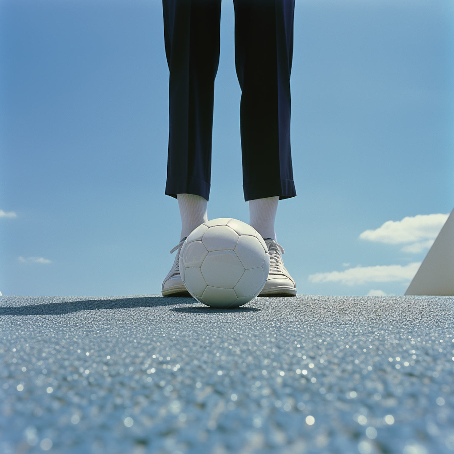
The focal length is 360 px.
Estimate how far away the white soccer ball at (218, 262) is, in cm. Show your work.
Edge pixels: (179, 262), (269, 262)
Actual size ≈ 29.5 cm
Apparent size = 269 - 179 = 90 px
Distance from the camera = focal length * actual size / apparent size = 360 * 29.5 / 90 = 118.0 cm
